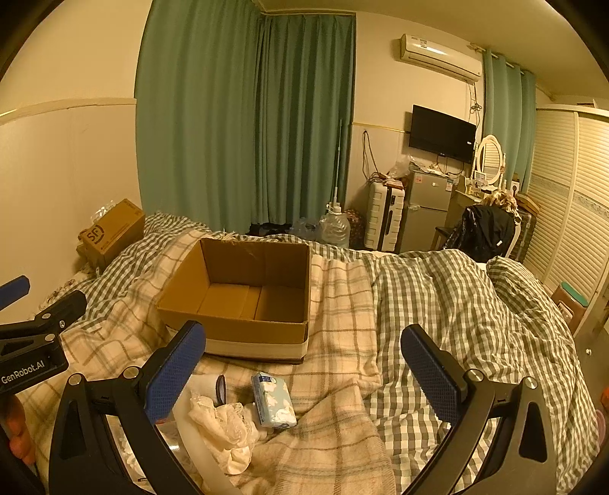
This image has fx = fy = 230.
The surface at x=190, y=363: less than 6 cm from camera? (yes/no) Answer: No
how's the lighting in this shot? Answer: It's warm, yellowish indoor lighting, bright enough to see the room clearly.
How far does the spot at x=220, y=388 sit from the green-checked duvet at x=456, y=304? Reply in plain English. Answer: My estimate is 42.6 cm.
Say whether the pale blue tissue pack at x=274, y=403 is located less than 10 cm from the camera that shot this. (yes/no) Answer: No
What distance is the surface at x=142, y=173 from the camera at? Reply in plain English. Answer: Maybe 80.5 cm.
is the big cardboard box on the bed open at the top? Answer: Yes, it's open.
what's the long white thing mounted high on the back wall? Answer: It's a wall-mounted air conditioner.
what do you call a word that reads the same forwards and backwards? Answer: It's called a palindrome, like "level".
